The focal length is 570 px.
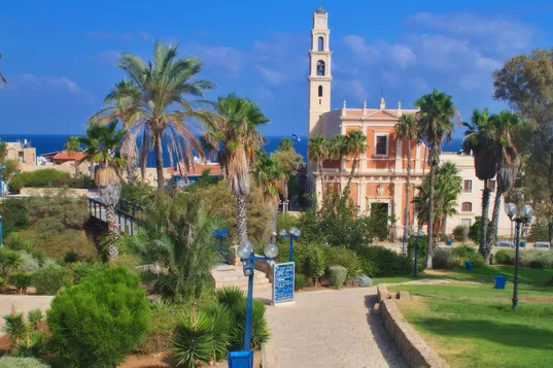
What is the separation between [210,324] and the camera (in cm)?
1112

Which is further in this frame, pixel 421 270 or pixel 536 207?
pixel 536 207

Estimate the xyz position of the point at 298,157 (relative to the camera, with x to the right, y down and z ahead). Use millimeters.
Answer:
(2191, -2713, 57435)

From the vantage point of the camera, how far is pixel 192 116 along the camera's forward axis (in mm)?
20435

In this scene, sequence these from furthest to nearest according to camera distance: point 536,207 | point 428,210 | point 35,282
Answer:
point 536,207 → point 428,210 → point 35,282

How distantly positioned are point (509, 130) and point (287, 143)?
1182 inches

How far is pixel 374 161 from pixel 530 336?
3707 cm

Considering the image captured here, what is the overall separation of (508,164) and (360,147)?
15.2 meters

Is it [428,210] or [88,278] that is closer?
[88,278]

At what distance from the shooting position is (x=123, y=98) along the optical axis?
1973 centimetres

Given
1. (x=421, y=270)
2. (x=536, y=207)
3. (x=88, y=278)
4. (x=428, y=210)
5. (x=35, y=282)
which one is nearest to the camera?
(x=88, y=278)

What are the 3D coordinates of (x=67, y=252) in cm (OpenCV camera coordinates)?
(-964, 313, 2618)

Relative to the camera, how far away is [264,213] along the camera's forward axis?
2933cm

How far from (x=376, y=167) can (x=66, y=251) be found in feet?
92.7

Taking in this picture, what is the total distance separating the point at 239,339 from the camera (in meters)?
11.9

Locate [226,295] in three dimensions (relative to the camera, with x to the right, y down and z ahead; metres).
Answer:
(-1.14, 2.51, 12.77)

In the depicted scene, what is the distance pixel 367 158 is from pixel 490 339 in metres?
37.2

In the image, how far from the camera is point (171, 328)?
39.5 feet

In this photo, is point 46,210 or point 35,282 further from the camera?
point 46,210

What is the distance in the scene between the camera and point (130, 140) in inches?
780

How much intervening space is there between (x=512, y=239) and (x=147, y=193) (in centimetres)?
2991

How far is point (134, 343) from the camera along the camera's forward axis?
9.83m

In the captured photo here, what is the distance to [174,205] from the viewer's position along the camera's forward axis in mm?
13279
